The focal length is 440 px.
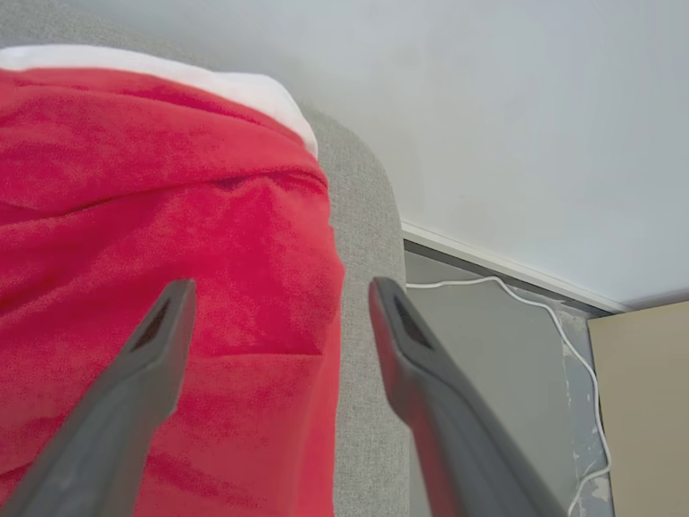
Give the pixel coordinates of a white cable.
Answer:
(515, 296)

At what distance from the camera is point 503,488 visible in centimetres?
6.2

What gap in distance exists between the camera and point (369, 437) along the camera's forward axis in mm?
198

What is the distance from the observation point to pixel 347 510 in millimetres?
179

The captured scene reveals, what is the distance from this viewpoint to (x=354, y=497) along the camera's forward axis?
0.182 m

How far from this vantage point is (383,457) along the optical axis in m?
0.197
